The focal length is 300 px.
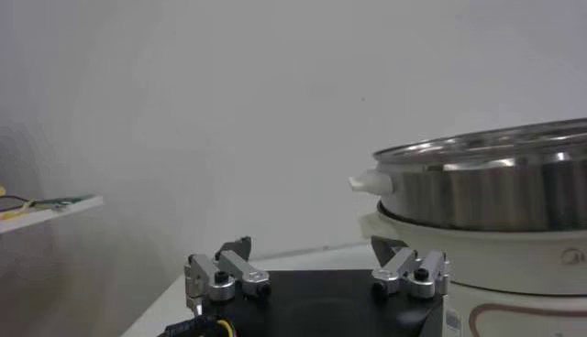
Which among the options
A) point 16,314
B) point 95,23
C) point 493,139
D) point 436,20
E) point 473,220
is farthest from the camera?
point 16,314

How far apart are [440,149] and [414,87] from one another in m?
0.23

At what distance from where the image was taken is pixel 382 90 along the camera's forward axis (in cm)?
65.9

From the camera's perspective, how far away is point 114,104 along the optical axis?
0.70 m

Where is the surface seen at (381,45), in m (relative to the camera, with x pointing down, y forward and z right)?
(-0.272, 0.648, 0.183)

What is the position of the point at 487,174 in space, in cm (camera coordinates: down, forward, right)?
(0.3, 25.3, 16.2)

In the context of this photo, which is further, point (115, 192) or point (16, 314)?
point (16, 314)

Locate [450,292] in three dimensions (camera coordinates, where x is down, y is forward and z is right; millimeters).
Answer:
(119, 294, 152)

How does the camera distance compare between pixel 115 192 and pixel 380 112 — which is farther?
pixel 115 192

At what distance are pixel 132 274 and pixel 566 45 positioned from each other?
1106 mm

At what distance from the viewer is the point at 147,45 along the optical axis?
0.68m

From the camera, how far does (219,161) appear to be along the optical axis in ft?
2.30

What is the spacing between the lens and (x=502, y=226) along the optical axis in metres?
0.25

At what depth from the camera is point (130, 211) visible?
28.72 inches

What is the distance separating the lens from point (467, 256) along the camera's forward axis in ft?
0.91

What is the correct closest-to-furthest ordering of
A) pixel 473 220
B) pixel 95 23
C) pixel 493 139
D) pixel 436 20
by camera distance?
pixel 473 220
pixel 493 139
pixel 436 20
pixel 95 23

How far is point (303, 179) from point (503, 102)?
467 millimetres

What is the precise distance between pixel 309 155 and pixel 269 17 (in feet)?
1.03

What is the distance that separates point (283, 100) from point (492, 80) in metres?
0.45

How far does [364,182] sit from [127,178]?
608 millimetres

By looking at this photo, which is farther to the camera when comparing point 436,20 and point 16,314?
point 16,314

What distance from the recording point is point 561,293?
0.24m

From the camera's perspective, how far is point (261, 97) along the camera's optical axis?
67.9 centimetres
